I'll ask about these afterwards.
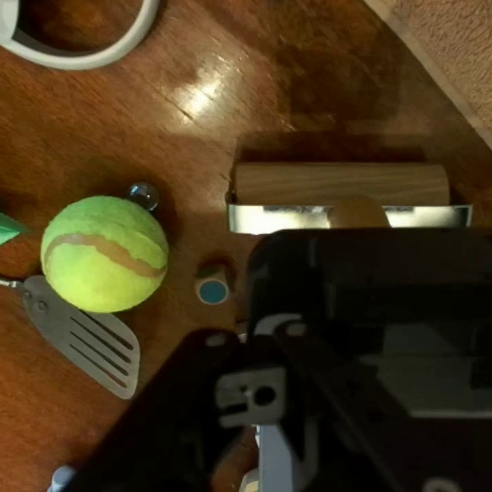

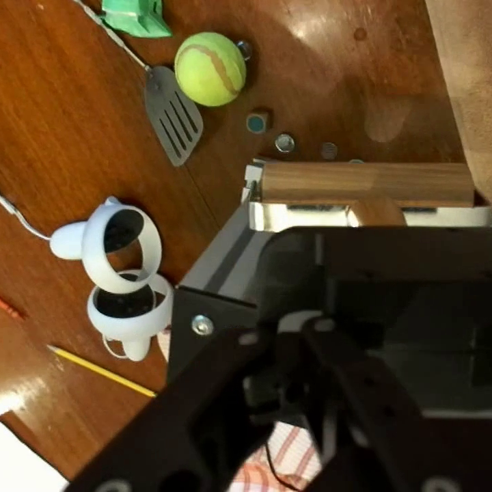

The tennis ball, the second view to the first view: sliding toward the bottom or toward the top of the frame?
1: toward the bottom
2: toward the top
1
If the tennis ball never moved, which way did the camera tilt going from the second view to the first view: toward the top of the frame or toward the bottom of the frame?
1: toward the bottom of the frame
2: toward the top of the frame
2
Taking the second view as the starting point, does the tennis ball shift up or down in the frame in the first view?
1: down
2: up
1
